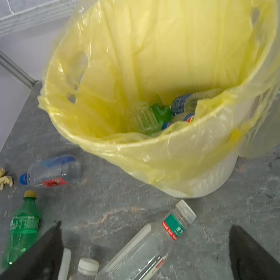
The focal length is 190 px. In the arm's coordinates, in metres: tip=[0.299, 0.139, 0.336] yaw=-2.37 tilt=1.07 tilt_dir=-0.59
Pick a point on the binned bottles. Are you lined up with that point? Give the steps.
Binned bottles: at (160, 113)
Spot straight below the gripper: (207, 250)
Error right in the picture ≈ -0.050 m
Error up in the picture ≈ 0.247 m
Picture right, in the arm's axes = (cos(yaw), sin(yaw)) = (cos(-2.37), sin(-2.37)) = (-0.717, -0.697)
Picture up, in the arm's axes = (-sin(yaw), cos(yaw)) = (0.697, -0.717)
Move = error right · picture right + error up · picture up = -0.050 · (-0.717, -0.697) + 0.247 · (0.697, -0.717) = (0.208, -0.142) m
Target = tip + move = (0.299, 0.139) + (0.208, -0.142) = (0.507, -0.003) m
Distance to move = √(0.208² + (-0.142)²) = 0.252 m
Lined up (within 0.02 m)? 0.252 ≥ 0.02, so no
